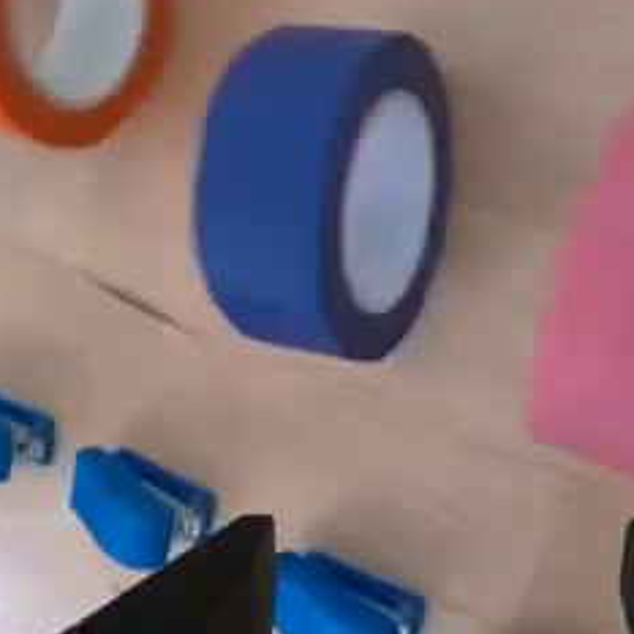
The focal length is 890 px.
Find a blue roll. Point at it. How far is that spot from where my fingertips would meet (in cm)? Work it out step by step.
Where the fingertips would meet: at (461, 561), depth ≈ 10.9 cm
Blue roll: at (327, 151), depth ≈ 14.0 cm
Ahead = object depth - fingertip depth = 14.0 - 10.9 = 3.1 cm
Right of the fingertips ≈ -1.8 cm
Down from the fingertips ≈ -6.0 cm
Total distance = √(ahead² + right² + down²) = √(3.1² + (-1.8)² + (-6.0)²) = 7.0 cm
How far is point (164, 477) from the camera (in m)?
0.242
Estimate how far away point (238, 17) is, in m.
0.205
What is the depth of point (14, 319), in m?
0.257
